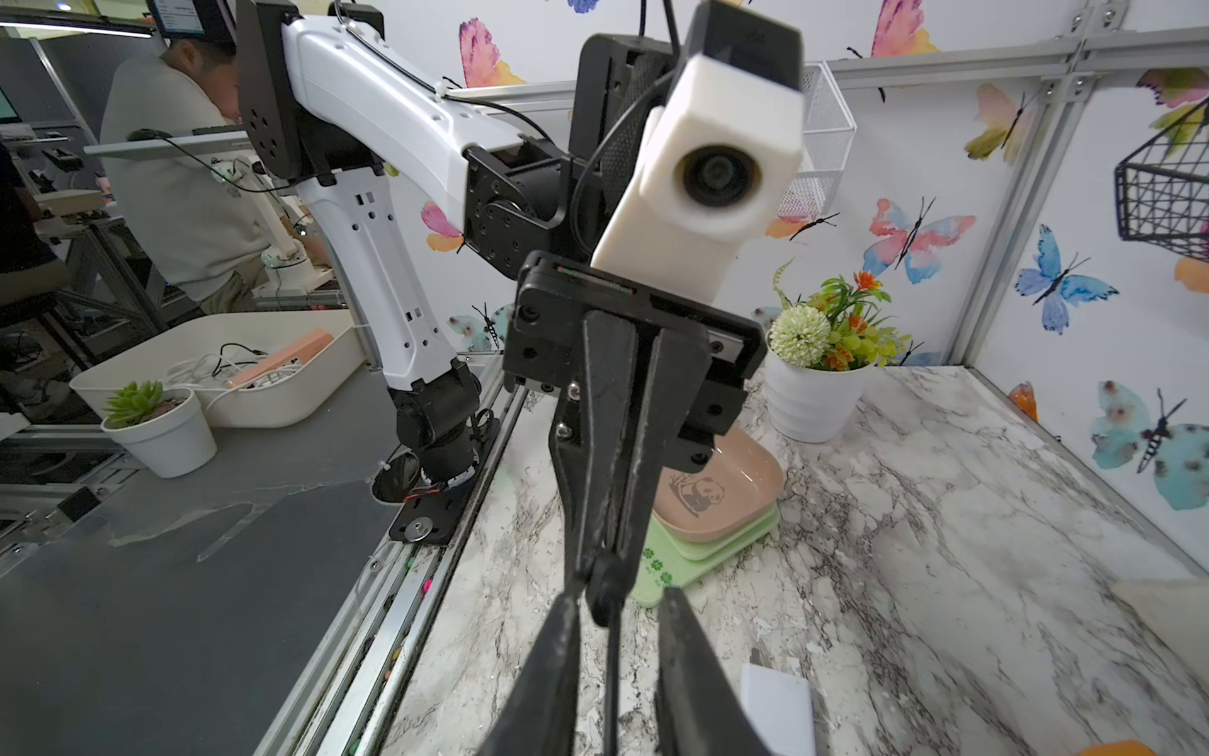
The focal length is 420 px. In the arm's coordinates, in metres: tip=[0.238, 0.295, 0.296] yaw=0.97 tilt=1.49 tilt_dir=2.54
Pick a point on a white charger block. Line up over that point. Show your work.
White charger block: at (774, 694)
Where the gripper would land: (610, 635)
Gap right in the image ≈ 0.111 m
Gap up in the image ≈ 0.095 m (measured parallel to the ground, though from here the point appears below the landing spot)
Image right, in the arm's axes = (cos(yaw), sin(yaw)) = (cos(0.97), sin(0.97)) = (0.565, 0.825)
Image up, in the arm's axes = (-sin(yaw), cos(yaw)) = (-0.825, 0.565)
Move = gap right × image right + gap up × image up = 0.111 × (0.565, 0.825) + 0.095 × (-0.825, 0.565) = (-0.016, 0.145) m
Goal = tip + move = (0.238, 0.295) + (-0.016, 0.145) = (0.222, 0.440) m
Length of the move = √((-0.016)² + 0.145²) = 0.146 m
Lined up before the move (within 0.02 m)? 0.146 ≥ 0.02, so no
